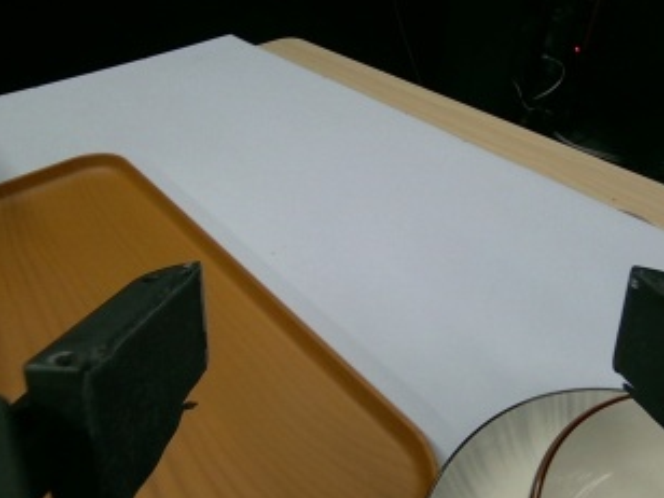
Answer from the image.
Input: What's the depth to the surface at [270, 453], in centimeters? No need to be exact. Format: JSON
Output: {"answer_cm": 21}
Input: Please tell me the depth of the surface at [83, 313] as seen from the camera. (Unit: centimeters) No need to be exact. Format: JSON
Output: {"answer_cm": 28}
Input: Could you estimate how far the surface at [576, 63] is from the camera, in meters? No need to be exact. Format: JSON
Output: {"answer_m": 1.51}
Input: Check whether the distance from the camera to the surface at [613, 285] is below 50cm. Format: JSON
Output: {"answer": true}
